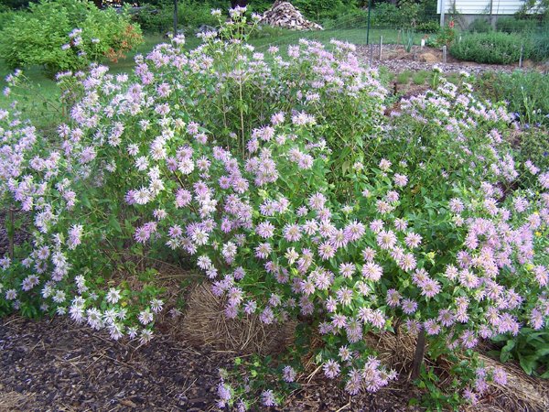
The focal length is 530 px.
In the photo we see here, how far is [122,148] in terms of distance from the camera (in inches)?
95.5

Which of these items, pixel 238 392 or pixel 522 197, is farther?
pixel 522 197

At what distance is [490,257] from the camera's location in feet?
6.13

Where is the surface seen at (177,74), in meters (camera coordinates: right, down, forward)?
(-0.53, -0.72, 2.91)

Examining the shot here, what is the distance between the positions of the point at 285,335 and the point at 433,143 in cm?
130

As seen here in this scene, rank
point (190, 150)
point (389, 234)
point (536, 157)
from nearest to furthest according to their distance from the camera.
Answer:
point (389, 234), point (190, 150), point (536, 157)

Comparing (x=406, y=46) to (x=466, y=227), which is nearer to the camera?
(x=466, y=227)

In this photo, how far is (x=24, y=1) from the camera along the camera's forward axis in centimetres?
2111

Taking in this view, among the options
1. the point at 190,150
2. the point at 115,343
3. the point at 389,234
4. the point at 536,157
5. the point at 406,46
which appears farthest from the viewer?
the point at 406,46

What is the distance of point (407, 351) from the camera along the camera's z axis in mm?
2416

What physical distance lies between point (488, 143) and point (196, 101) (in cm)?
163

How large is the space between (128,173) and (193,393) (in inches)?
40.7

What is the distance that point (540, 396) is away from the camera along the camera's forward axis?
2258 mm

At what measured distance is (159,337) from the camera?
2660 millimetres

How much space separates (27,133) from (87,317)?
1.04 metres

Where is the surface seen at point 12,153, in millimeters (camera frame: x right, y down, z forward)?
(-1360, -273, 2760)

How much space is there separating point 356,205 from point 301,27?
52.7 ft

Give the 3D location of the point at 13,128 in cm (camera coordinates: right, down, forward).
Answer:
(-158, -47, 322)

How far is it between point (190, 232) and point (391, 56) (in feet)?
31.4

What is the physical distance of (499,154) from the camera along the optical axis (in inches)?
133

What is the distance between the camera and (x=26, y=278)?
272cm

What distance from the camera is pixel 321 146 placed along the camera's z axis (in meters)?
2.40
